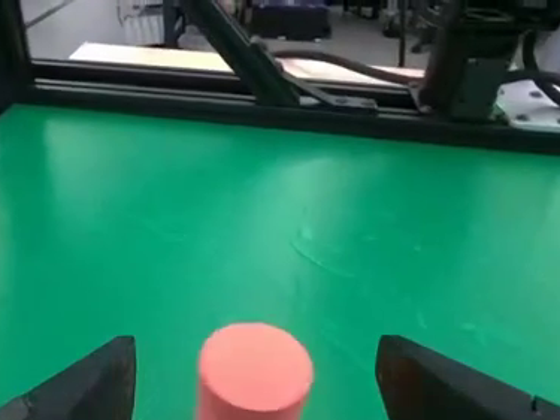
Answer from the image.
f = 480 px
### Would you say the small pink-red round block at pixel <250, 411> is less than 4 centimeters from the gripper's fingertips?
yep

